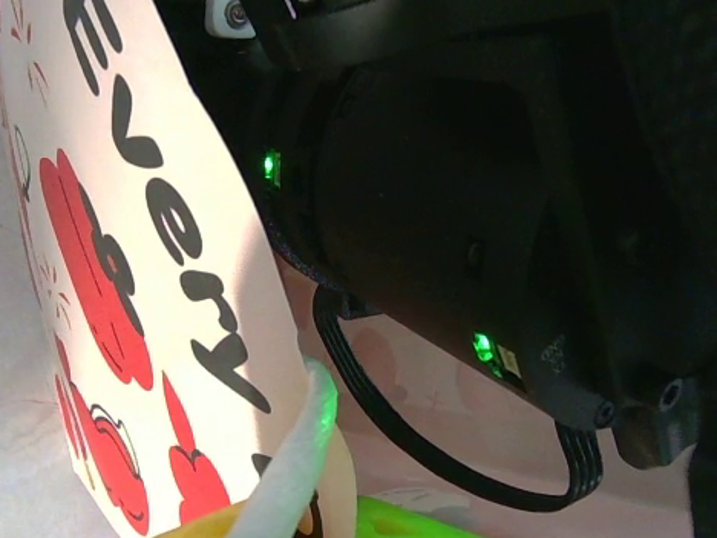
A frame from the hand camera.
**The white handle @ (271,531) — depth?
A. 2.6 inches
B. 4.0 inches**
A

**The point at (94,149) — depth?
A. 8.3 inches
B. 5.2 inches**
B

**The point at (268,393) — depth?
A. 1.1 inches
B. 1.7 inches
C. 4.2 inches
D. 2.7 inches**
C

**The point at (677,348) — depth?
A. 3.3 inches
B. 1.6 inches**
A

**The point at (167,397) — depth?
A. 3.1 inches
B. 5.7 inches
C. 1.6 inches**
B

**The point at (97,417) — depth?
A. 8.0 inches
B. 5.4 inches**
A

